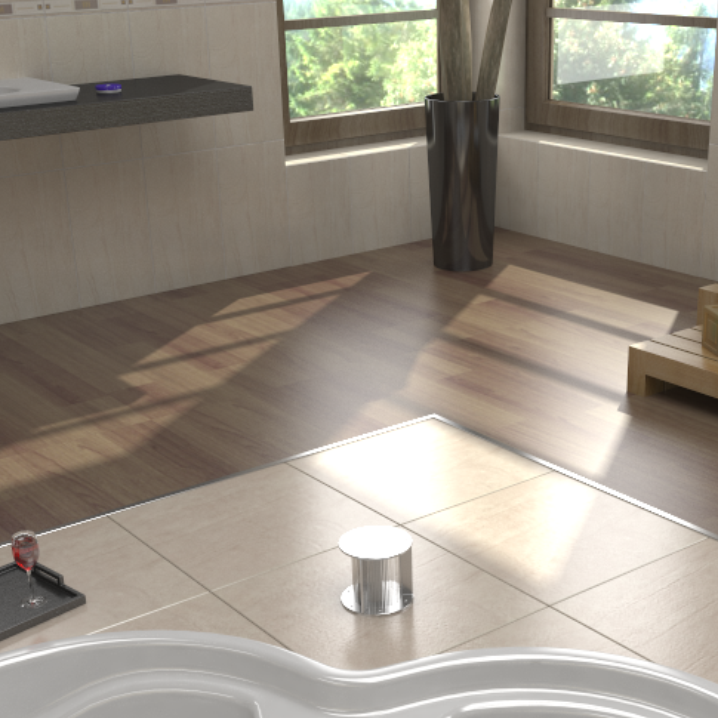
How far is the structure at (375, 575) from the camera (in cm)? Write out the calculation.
Edge pixels: (375, 524), (375, 615)
Actual size ≈ 18.6 cm
Size in pixels = 615 − 524 = 91 px
Focal length ≈ 1310 px
Distance = focal length × actual size ÷ size in pixels = 1310 × 18.6 ÷ 91 = 267.8 cm
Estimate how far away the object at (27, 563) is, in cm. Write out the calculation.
Edge pixels: (21, 530), (36, 606)
Actual size ≈ 15.8 cm
Size in pixels = √((36 − 21)² + (606 − 530)²) = 77 px
Distance = focal length × actual size ÷ size in pixels = 1310 × 15.8 ÷ 77 = 268.8 cm
